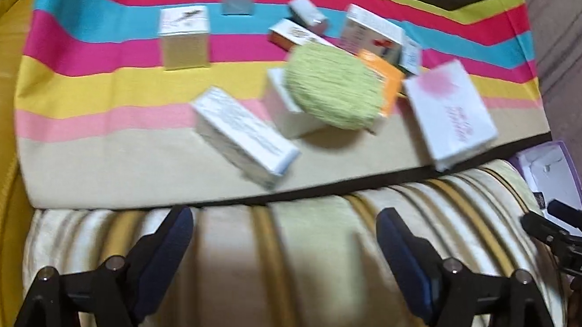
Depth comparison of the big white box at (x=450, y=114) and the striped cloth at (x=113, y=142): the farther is the big white box.
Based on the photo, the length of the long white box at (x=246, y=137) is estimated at 7.6 cm.
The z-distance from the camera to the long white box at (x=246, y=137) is 16.5 cm.
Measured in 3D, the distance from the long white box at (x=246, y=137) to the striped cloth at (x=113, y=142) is 10.2 cm.
